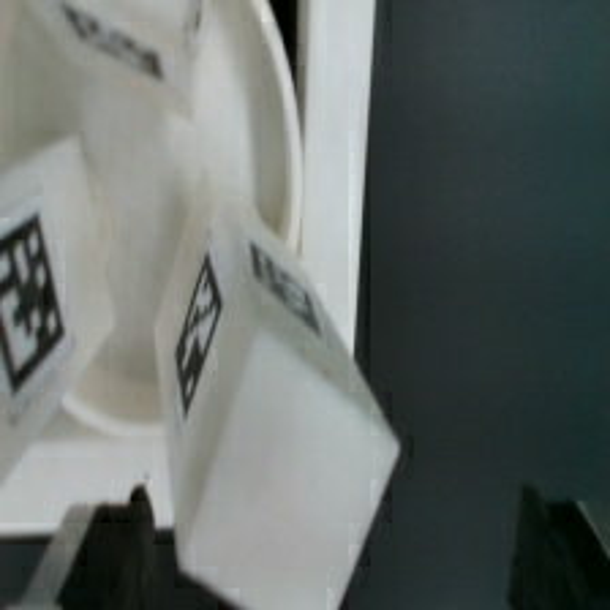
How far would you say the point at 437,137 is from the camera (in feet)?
0.58

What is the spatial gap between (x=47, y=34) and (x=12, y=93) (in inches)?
0.62

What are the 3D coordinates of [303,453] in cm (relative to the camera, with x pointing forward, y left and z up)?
(8.8, 0.1, -1.8)

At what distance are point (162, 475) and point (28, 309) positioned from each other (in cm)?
6.0

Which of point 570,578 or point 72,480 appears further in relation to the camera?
point 72,480

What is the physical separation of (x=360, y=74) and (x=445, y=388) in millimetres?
99

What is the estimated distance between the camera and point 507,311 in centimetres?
19.6

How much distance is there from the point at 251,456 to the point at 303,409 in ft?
0.04

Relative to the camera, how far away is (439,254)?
18.6cm

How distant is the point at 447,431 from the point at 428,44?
9.9 cm

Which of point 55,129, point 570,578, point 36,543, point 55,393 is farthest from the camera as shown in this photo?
point 36,543

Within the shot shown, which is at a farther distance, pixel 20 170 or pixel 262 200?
pixel 262 200

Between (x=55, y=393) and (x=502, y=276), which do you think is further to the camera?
(x=502, y=276)

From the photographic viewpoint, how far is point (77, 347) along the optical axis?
0.396 ft

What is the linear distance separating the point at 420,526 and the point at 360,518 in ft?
0.43

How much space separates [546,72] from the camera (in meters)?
0.18

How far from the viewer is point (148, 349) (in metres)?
0.16

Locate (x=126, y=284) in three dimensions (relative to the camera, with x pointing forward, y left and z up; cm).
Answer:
(15.8, 6.7, 0.3)

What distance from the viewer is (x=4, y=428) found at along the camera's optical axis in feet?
0.31

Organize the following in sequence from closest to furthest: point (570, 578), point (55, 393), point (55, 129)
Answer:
point (570, 578)
point (55, 393)
point (55, 129)

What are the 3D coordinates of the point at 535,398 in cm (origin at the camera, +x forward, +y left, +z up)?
(20.7, -10.8, -2.7)

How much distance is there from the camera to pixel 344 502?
0.09m

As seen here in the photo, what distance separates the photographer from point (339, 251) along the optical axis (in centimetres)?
14.7
